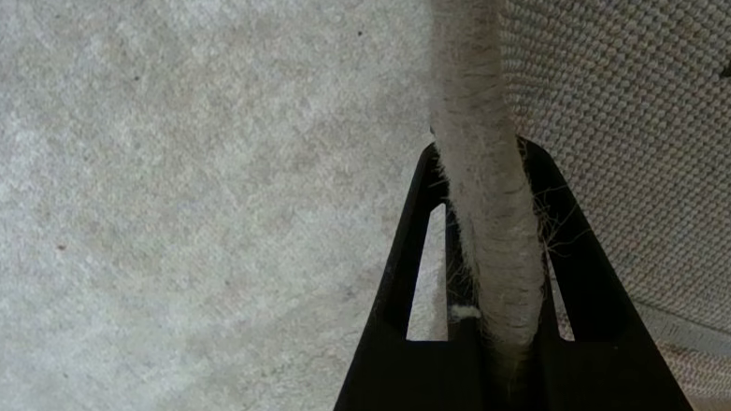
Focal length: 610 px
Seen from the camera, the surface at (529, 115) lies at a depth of 14.2 cm.
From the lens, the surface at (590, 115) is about 14.4 cm away.
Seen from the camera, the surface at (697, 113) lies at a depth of 14.4 cm.
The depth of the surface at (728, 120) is 14.5 cm.
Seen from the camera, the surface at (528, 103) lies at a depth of 13.9 cm.
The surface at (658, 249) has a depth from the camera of 16.6 cm.
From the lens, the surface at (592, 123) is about 14.6 cm away.
